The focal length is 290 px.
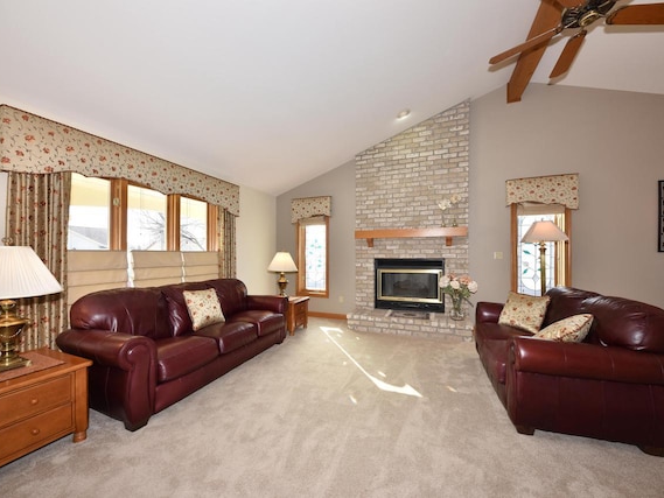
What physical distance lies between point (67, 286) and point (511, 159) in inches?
228

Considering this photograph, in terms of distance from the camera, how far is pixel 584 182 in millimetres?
4067

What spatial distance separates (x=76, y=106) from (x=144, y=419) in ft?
8.63

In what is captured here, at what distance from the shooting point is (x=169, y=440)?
1.93 meters

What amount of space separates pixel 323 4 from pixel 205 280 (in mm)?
3439

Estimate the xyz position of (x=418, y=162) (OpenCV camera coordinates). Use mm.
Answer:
(1498, -1488, 4980)

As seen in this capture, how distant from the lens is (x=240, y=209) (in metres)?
5.03

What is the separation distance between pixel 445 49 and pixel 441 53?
48mm

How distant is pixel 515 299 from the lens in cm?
319

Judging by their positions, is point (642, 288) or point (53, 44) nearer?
point (53, 44)

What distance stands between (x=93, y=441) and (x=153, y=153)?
2924 mm

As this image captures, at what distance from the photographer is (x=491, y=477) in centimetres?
159

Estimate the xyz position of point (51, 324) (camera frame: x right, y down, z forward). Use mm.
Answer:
(-2499, 679, 2643)

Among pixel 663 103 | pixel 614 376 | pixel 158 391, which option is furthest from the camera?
pixel 663 103

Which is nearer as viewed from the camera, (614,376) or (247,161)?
(614,376)

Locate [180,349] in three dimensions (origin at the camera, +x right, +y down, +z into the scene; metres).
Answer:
(-1.24, 0.82, 2.40)

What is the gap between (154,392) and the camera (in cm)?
217

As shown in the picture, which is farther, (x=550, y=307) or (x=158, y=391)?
(x=550, y=307)

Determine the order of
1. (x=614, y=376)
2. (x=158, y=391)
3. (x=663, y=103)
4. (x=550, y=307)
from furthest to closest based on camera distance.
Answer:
(x=663, y=103)
(x=550, y=307)
(x=158, y=391)
(x=614, y=376)

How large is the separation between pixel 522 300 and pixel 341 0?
3.32 meters

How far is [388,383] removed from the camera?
278cm

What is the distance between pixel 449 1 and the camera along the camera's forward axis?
2565 mm

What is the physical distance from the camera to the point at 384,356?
3503mm
